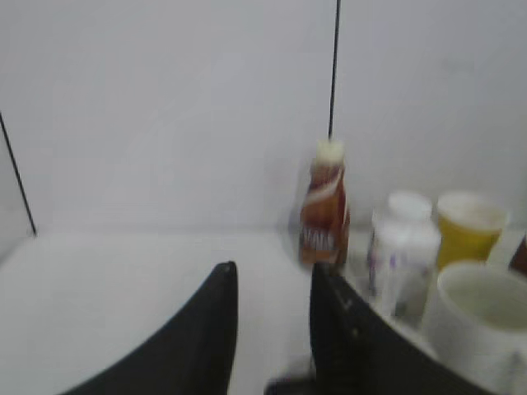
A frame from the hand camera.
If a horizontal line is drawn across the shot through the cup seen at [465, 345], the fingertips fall above it.
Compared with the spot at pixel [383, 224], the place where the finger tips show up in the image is lower.
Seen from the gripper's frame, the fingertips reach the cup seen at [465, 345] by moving 14.3 centimetres right, 14.0 centimetres down and 13.7 centimetres forward.
